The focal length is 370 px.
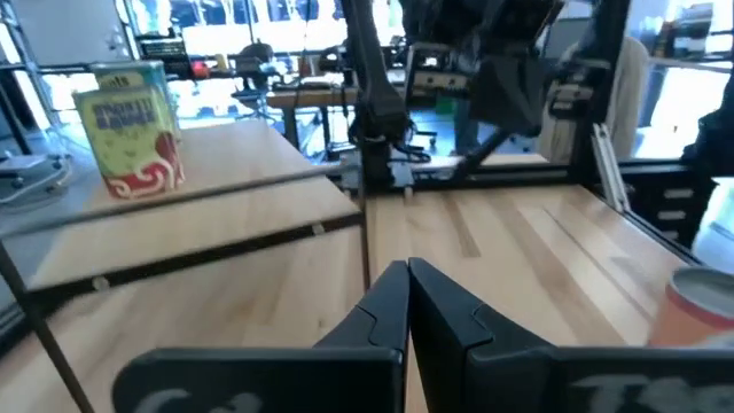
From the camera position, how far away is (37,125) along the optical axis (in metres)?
3.656

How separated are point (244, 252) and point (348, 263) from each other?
241 mm

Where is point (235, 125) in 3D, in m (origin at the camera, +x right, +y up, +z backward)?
(-0.200, 0.126, -0.549)

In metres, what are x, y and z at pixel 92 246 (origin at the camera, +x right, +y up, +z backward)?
(-0.180, -0.023, -0.239)

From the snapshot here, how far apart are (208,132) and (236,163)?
6.56 inches

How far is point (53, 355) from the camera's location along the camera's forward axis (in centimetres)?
21.5

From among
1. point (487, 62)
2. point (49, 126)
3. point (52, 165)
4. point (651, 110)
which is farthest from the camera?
point (49, 126)

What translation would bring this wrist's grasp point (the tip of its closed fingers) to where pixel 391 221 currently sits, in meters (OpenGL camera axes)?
(0.022, 0.002, -0.456)

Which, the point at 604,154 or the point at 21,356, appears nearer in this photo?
the point at 21,356

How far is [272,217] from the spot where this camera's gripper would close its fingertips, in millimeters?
176

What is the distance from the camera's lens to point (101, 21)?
11.863 ft

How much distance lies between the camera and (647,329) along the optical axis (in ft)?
1.123

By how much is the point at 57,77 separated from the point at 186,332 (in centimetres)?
468.4

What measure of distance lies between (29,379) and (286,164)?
0.297 metres

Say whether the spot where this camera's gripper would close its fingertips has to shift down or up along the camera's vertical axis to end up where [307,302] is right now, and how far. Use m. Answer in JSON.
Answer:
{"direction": "down", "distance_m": 0.081}

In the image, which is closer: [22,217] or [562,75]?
[562,75]

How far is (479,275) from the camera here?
0.431 metres

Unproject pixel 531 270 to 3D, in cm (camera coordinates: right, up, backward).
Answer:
(19.0, -7.0, -43.7)

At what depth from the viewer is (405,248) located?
1.624 ft

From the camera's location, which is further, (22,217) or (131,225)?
(22,217)

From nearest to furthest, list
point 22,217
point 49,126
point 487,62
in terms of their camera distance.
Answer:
point 487,62 → point 22,217 → point 49,126

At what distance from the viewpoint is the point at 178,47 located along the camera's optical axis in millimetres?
3615

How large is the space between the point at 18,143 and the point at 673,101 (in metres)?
5.795

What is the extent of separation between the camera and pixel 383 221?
0.567 metres

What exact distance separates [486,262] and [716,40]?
3.912m

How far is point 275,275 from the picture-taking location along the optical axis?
452 millimetres

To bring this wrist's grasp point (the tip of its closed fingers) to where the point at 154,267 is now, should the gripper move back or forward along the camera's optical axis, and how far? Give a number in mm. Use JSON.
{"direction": "forward", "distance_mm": 110}
